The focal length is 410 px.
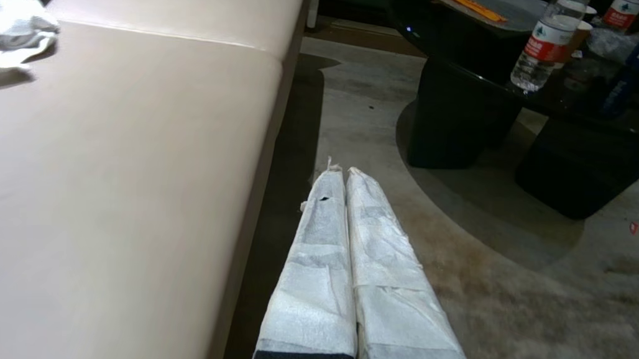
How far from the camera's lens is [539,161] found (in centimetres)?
125.4

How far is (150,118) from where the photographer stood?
0.539 meters

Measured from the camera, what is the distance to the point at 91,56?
25.48 inches

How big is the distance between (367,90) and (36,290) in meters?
1.496

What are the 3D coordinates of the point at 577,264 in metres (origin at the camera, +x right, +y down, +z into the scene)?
(0.698, 0.231, 1.104)

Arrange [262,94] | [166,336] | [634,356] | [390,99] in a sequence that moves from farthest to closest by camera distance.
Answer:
[390,99], [634,356], [262,94], [166,336]

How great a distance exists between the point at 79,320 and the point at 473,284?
889 millimetres

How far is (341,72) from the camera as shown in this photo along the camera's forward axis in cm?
177.9

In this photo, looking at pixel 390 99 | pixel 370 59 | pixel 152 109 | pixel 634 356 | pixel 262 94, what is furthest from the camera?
pixel 370 59

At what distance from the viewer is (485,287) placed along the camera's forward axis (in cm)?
98.2

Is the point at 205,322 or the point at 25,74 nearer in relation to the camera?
the point at 205,322

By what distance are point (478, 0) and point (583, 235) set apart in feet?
2.519

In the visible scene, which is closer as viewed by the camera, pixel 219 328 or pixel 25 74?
pixel 219 328

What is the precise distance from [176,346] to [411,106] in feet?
4.808

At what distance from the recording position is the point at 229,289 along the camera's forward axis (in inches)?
15.84

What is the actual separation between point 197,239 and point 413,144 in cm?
96.5

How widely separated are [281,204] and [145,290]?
74.1 cm

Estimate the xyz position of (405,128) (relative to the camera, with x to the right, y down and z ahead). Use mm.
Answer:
(310, -181, 1496)

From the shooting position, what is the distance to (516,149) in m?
1.497

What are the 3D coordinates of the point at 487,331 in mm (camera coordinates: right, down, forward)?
(371, 338, 888)

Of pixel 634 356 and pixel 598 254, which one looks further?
pixel 598 254

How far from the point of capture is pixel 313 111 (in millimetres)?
1481

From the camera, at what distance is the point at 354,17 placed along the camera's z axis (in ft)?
7.403
